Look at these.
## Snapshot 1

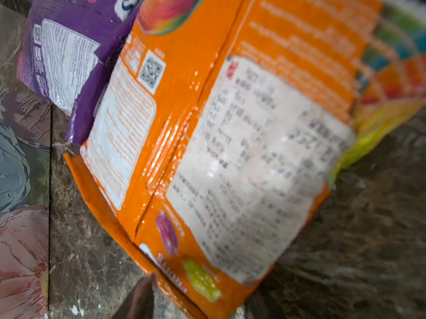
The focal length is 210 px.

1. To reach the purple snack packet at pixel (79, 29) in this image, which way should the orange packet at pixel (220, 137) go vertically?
up
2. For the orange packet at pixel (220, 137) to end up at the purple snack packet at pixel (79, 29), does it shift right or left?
left
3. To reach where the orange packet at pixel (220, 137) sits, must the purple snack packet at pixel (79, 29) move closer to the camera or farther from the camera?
closer
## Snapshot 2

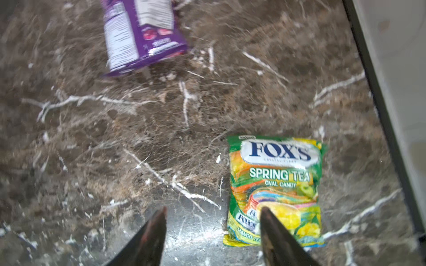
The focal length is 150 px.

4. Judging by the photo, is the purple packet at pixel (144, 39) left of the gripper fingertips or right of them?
left
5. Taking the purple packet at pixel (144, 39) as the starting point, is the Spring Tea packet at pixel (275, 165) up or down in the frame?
down
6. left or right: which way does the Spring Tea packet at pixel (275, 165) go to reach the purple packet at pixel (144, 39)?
left
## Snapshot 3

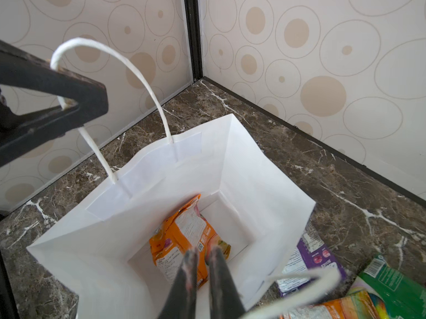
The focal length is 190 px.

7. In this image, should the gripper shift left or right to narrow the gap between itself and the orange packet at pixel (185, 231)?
left
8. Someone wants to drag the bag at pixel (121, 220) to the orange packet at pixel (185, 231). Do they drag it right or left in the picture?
right
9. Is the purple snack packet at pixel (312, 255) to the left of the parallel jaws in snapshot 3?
no
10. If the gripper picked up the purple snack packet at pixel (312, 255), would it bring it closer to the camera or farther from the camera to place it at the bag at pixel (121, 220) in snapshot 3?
closer
